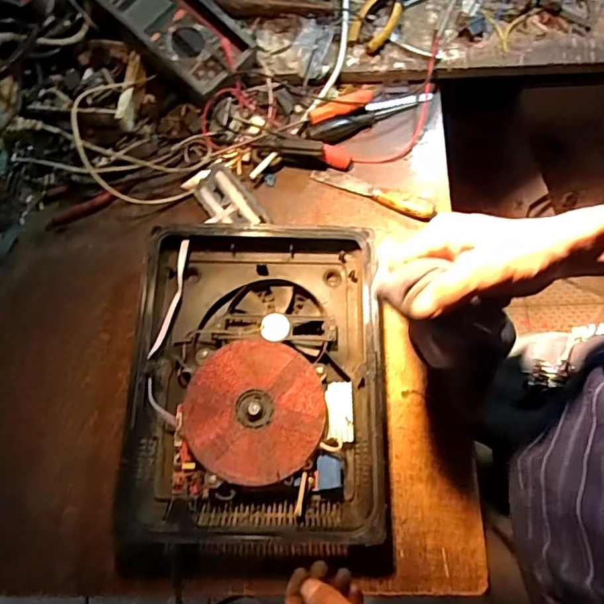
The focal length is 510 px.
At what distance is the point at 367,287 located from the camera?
58.5 cm

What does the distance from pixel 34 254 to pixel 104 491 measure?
0.989ft

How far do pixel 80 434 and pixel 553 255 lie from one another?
0.50m

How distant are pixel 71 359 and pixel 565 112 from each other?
1336 mm

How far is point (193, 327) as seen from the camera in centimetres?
58.5

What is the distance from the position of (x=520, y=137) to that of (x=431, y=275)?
1209mm

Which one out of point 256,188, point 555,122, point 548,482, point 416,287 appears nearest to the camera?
point 416,287

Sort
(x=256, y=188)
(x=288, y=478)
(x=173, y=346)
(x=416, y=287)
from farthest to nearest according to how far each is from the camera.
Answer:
(x=256, y=188) → (x=173, y=346) → (x=288, y=478) → (x=416, y=287)

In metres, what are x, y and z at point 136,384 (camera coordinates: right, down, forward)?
(-0.172, 0.086, 0.527)

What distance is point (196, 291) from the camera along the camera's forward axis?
600 mm

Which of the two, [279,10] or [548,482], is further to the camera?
[279,10]

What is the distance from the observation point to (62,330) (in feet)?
1.96

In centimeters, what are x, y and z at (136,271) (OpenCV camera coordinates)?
(-20.1, -3.7, 61.5)

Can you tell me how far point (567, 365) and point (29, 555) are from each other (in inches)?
22.78

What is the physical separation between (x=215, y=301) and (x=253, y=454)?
18.3cm

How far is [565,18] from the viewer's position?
2.278 feet

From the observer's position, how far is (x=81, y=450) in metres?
0.55

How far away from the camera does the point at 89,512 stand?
0.53 metres

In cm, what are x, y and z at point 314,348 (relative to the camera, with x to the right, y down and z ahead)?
(1.5, 5.3, 57.5)

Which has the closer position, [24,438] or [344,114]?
[24,438]

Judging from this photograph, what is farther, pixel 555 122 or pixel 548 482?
pixel 555 122

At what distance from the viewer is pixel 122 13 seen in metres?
0.64

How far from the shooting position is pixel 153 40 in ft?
2.10
